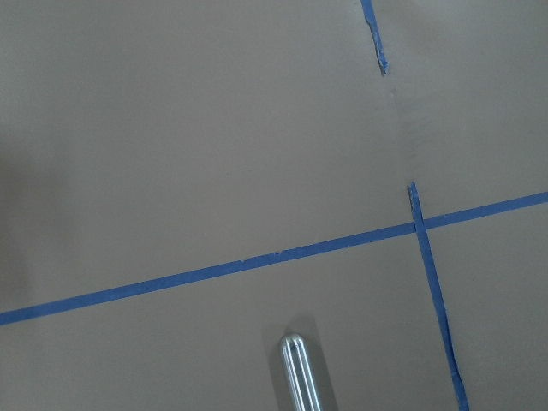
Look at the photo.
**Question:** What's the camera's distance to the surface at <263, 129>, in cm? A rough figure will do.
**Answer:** 36 cm

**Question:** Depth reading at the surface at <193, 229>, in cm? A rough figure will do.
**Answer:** 35 cm

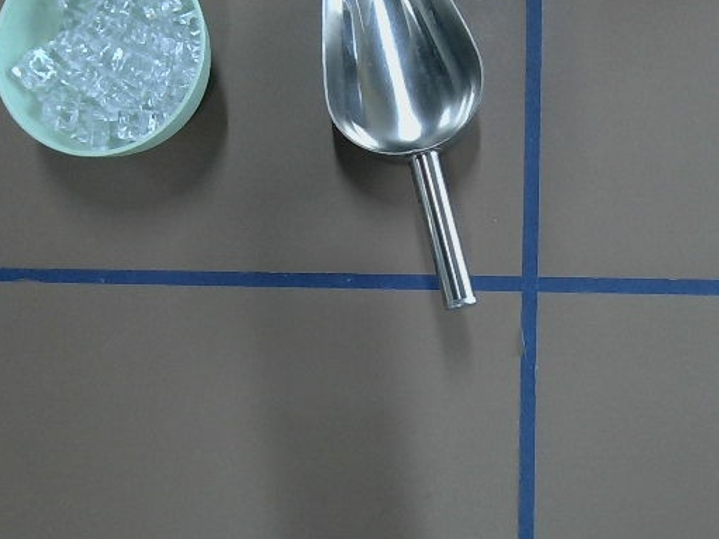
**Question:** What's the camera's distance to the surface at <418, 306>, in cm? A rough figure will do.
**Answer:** 43 cm

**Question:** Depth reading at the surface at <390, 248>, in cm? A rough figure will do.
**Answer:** 43 cm

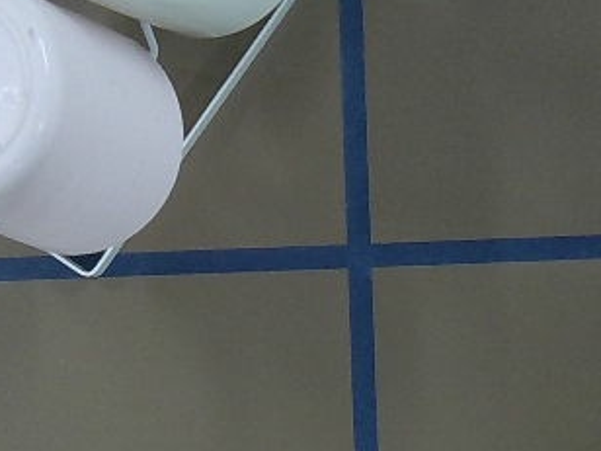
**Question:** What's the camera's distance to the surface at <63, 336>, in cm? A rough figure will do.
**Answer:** 38 cm

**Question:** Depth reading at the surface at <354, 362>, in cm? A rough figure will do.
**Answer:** 38 cm

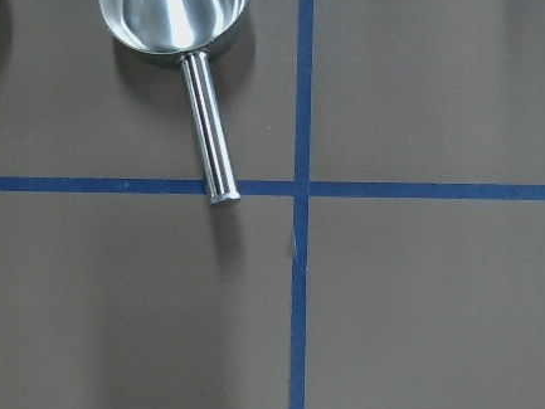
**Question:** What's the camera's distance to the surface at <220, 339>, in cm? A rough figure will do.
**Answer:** 38 cm

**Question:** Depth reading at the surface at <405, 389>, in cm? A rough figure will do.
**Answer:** 38 cm

